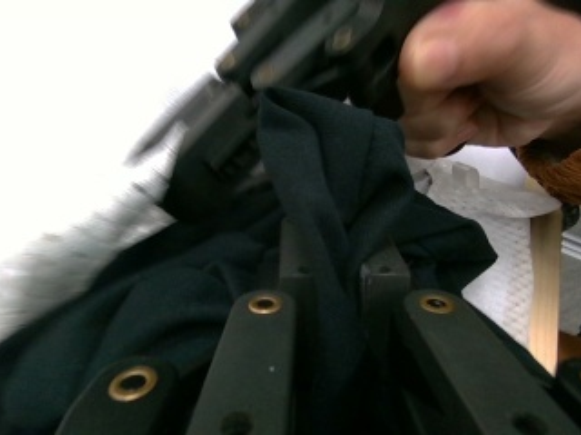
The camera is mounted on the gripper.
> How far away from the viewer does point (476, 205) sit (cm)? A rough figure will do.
26 cm.
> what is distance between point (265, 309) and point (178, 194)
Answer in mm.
60 mm.
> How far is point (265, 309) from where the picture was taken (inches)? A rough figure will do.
3 in.
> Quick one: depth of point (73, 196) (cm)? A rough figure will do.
23 cm.
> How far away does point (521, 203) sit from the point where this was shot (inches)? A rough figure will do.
10 in.
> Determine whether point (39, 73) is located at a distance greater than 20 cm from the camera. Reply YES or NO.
YES.
